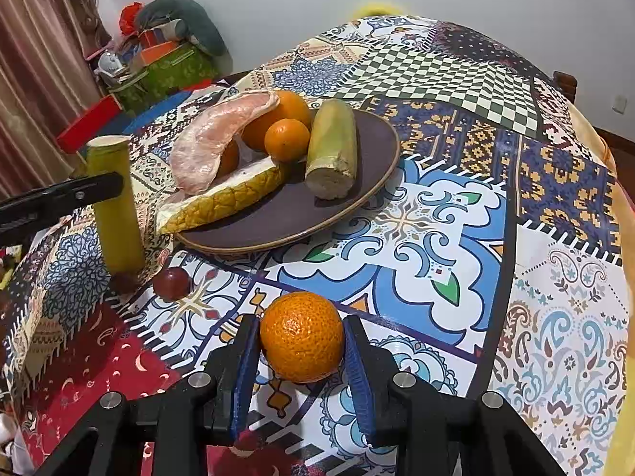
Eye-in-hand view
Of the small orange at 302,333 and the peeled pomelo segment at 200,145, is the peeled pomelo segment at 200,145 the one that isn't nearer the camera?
yes
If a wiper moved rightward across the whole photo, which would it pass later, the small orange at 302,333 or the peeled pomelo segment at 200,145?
the small orange
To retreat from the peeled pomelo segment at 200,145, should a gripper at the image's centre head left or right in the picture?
right
